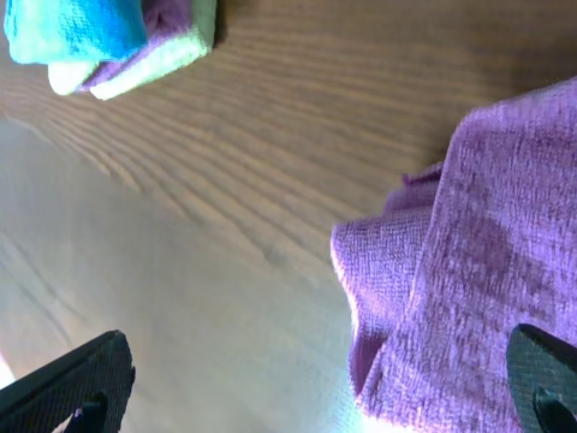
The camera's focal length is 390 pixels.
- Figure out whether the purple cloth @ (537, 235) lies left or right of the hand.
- right
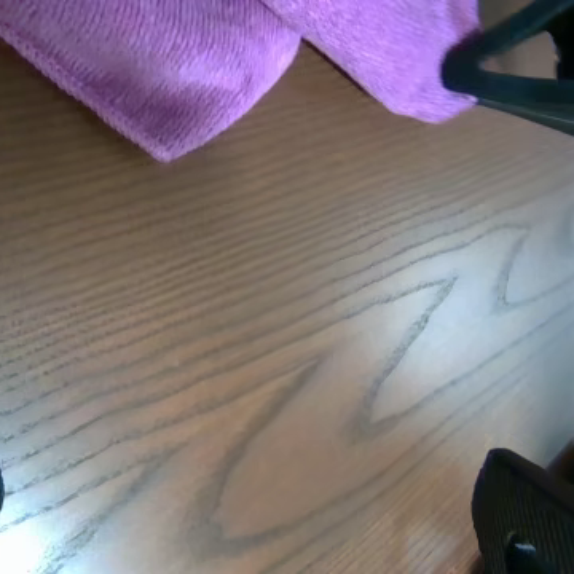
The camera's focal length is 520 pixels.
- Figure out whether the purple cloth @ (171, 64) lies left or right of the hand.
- left
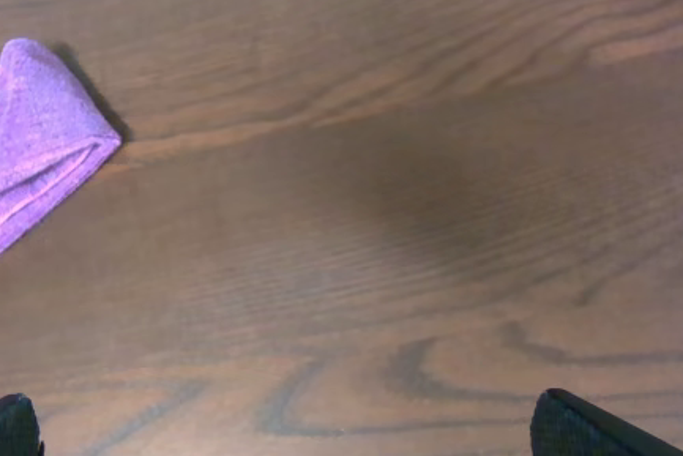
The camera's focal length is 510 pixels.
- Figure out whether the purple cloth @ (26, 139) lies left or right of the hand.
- left
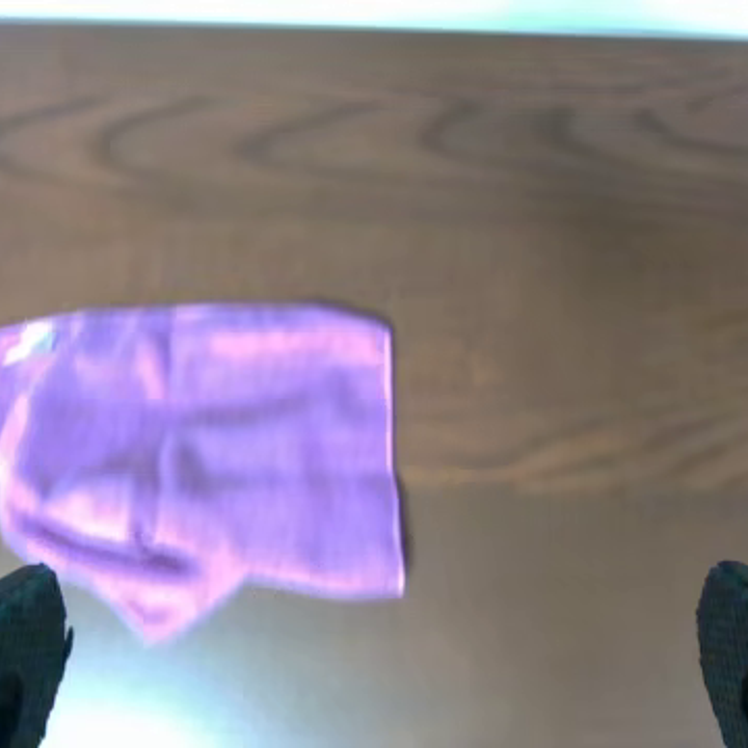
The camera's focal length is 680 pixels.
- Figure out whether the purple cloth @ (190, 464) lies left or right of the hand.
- left
